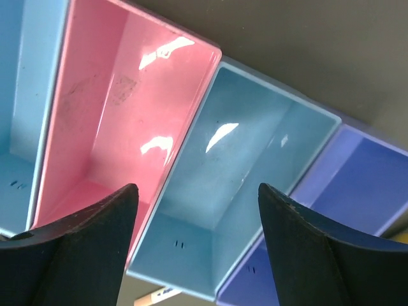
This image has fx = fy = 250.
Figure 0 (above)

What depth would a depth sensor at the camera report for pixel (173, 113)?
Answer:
approx. 8.3 inches
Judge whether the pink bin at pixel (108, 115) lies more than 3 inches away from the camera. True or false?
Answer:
true
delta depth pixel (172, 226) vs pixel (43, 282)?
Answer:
approx. 7.3 inches
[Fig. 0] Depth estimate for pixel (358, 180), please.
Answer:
approx. 7.8 inches
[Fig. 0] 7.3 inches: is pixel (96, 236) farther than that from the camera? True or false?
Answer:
false
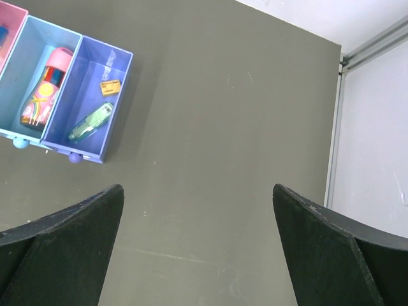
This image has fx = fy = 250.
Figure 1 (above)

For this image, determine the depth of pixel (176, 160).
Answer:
approx. 17.4 inches
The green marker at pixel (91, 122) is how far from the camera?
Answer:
approx. 15.6 inches
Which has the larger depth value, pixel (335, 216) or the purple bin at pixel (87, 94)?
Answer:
the purple bin at pixel (87, 94)
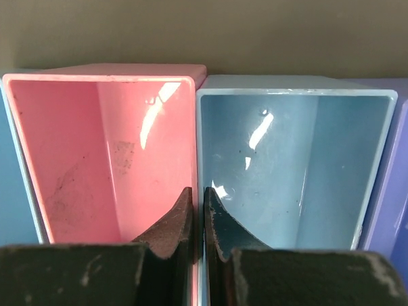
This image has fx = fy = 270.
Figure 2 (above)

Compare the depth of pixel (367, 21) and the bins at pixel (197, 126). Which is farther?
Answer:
pixel (367, 21)
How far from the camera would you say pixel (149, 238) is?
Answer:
approx. 3.1 inches
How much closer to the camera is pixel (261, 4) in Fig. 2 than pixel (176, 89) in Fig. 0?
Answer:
1.7 inches
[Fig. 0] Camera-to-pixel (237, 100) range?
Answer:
approx. 8.1 inches
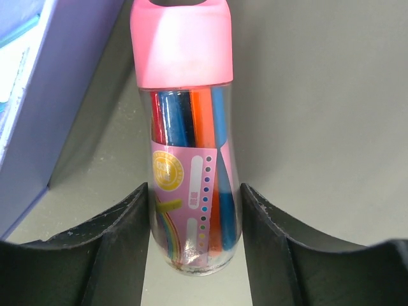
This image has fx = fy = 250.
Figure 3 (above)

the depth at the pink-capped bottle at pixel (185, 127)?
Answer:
approx. 4.2 inches
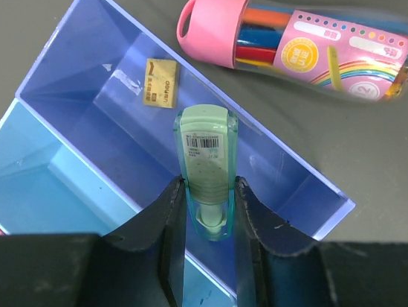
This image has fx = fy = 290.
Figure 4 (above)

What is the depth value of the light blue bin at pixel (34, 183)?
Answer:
approx. 8.7 inches
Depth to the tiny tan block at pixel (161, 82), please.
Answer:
approx. 7.8 inches
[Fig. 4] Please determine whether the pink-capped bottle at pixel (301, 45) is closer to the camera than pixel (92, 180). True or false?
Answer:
true
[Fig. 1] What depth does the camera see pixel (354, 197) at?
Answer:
approx. 19.8 inches
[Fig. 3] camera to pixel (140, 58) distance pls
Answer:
approx. 4.0 inches
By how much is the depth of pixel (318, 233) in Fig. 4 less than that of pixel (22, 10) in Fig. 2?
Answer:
1.8 inches
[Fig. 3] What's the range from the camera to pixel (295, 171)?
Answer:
approx. 6.2 inches
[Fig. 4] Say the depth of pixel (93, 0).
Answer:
approx. 6.0 inches
